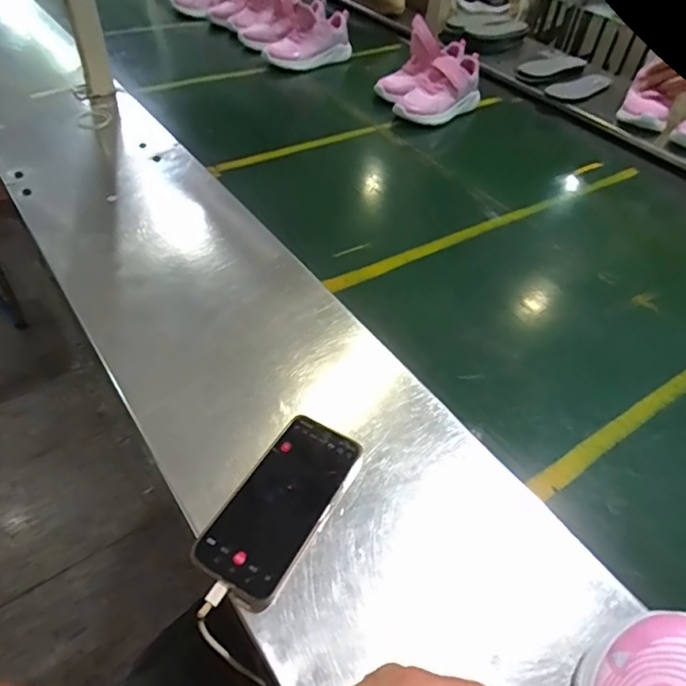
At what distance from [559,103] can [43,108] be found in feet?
3.026

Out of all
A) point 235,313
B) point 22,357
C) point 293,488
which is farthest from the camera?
point 22,357

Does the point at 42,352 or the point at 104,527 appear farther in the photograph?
the point at 42,352

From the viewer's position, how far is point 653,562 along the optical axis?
18.70 inches

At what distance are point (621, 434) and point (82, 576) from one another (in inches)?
41.03

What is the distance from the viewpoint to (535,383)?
23.10 inches

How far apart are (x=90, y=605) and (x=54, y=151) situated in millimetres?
855

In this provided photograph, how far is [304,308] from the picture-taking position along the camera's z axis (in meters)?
0.619

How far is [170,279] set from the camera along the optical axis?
26.36 inches

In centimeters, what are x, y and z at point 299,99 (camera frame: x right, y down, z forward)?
(-8.6, -48.7, 105.6)

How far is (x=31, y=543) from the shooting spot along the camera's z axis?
3.697ft

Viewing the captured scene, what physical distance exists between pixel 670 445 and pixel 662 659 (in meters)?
0.259

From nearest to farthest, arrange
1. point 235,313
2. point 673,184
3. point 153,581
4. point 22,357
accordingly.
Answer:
point 235,313, point 673,184, point 153,581, point 22,357

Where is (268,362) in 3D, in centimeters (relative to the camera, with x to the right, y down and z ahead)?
(-8.1, 2.1, 57.2)

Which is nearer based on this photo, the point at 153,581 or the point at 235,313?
the point at 235,313

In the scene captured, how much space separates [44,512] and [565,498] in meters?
1.125

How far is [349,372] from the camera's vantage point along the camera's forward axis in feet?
1.845

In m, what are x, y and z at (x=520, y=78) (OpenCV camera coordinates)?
(0.348, -0.518, 1.032)

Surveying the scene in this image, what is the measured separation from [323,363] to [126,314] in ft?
0.877

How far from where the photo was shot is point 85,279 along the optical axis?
738mm

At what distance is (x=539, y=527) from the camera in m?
0.487

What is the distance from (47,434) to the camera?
4.240ft

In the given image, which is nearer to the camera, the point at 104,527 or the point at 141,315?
the point at 141,315
